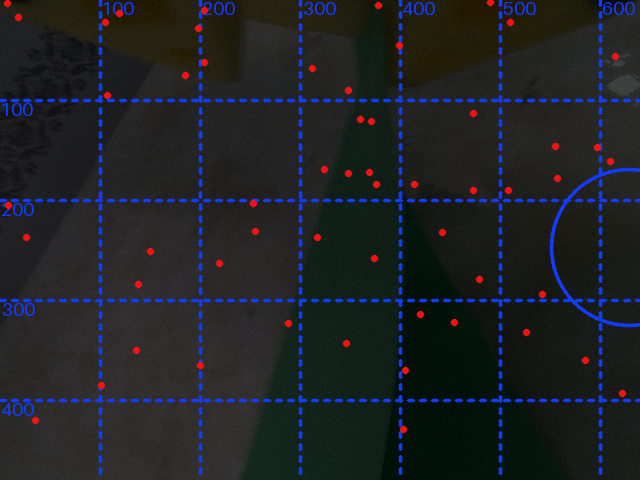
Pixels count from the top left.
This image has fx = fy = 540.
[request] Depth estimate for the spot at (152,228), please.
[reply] Around 34.5 cm.
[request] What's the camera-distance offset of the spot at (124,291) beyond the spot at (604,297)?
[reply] Around 21.6 cm.
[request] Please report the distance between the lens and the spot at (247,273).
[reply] Around 23.0 cm.
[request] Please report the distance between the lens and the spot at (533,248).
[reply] Around 13.2 cm.
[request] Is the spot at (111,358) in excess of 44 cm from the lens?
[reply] No.
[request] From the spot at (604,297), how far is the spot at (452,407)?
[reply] Around 4.1 cm.
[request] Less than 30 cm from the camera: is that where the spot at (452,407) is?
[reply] Yes.
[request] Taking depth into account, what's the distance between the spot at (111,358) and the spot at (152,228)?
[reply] Around 9.0 cm.
